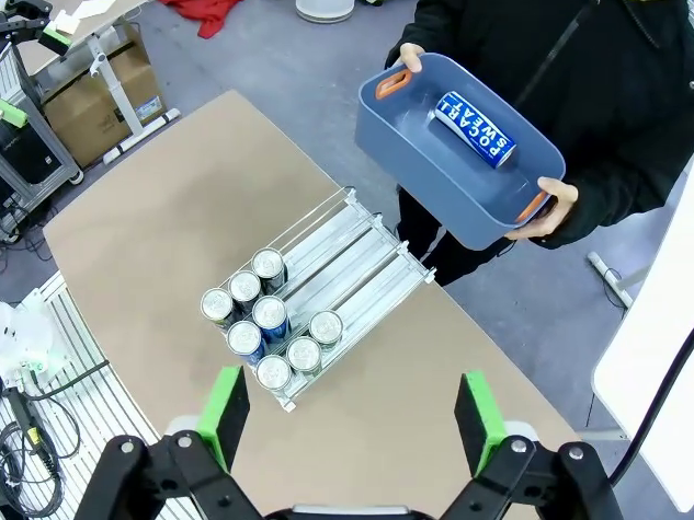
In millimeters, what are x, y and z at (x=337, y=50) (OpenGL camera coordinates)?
(-58, 1282, -2185)

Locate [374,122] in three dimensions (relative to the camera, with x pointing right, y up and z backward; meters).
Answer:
(0.036, 0.181, -0.494)

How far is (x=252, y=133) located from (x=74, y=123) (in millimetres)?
1330

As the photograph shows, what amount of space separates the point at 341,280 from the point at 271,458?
0.355 m

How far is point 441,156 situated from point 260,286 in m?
0.348

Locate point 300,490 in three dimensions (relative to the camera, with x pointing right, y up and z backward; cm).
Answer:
(-8.1, -40.6, -60.9)

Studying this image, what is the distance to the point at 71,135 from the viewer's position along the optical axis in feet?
5.075

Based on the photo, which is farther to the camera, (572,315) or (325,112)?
(325,112)

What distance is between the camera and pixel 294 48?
215.7 cm

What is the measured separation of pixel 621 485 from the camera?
144.6 cm

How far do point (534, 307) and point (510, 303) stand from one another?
0.139m

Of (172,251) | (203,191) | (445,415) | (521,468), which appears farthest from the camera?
(203,191)

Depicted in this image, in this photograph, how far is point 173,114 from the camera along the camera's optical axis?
74.27 inches

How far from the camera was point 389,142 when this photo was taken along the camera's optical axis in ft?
1.649

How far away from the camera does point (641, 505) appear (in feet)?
4.590

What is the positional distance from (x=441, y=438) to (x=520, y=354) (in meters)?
1.195

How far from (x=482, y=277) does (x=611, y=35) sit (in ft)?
4.777

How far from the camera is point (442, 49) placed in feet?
1.969

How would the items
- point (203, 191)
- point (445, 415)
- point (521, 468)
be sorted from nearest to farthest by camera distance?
1. point (521, 468)
2. point (445, 415)
3. point (203, 191)

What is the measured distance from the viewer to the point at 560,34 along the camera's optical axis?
0.461 m

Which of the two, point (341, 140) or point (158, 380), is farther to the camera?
point (341, 140)

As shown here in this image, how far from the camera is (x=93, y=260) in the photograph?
726 mm

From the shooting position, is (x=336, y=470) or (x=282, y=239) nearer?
(x=336, y=470)
